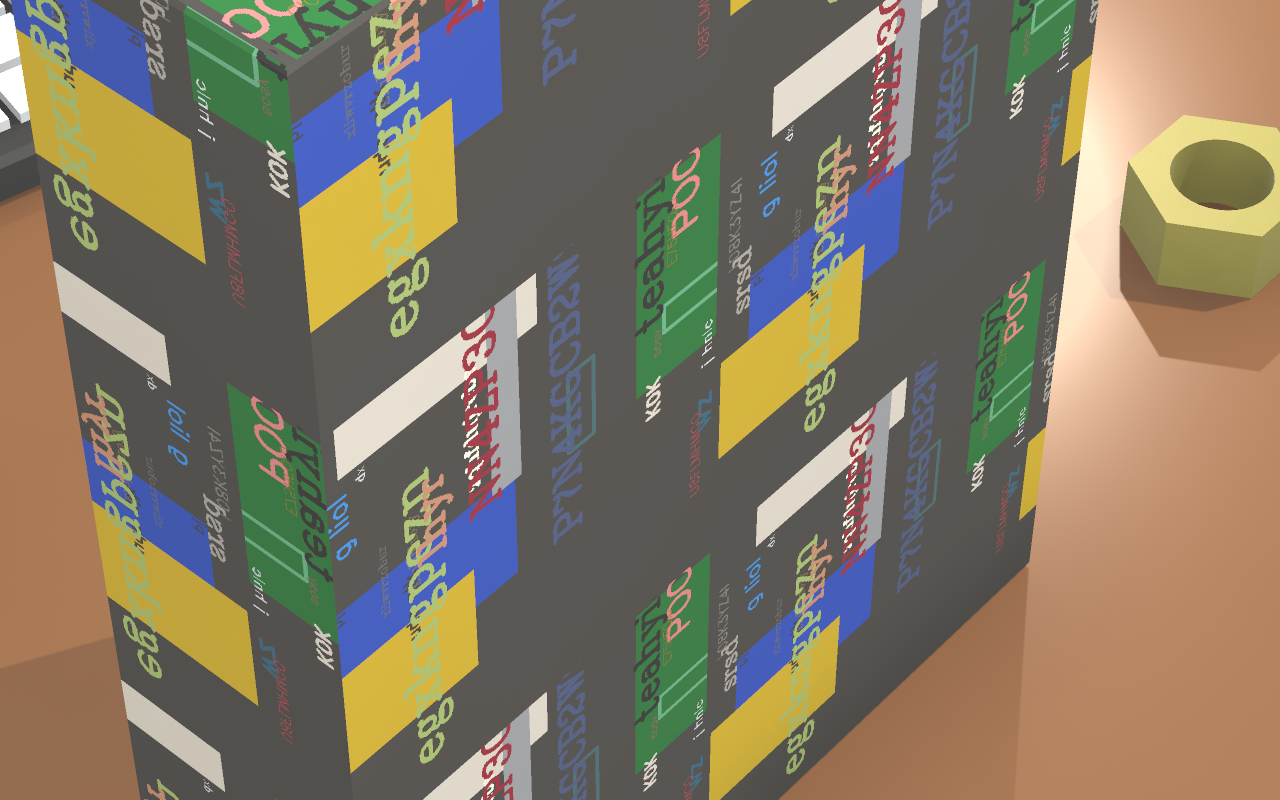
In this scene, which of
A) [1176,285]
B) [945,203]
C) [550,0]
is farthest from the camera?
[1176,285]

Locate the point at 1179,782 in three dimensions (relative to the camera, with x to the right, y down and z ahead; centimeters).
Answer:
(11.2, 7.9, 73.9)

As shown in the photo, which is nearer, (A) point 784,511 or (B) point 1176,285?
(A) point 784,511

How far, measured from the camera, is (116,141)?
1.701ft

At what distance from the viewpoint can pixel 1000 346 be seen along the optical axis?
0.708 metres

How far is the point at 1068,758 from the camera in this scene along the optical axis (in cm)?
74.3

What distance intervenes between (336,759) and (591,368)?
0.077 m

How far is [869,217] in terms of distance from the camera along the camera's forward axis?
63.4 cm

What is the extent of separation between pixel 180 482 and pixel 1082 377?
0.308 meters

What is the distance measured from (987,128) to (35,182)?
11.58 inches

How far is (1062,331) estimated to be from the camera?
2.723 feet

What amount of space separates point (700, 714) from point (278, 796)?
10.4 cm

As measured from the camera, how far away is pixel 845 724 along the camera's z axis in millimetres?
743

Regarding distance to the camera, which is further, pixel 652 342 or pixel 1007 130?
pixel 1007 130

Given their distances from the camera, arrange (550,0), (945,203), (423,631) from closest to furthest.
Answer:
(550,0), (423,631), (945,203)

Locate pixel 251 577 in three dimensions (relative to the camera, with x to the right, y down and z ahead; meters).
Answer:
(-0.062, 0.028, 0.570)

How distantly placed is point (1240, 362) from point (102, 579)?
0.265 m

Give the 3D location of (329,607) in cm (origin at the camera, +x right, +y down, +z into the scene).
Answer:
(-4.9, 3.2, 55.7)

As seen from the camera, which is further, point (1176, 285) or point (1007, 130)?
point (1176, 285)

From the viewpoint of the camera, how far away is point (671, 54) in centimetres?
55.2

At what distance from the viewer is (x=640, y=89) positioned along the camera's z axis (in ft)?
1.804

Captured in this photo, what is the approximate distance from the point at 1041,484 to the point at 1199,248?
75mm

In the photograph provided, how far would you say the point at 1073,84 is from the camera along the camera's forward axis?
0.674 meters
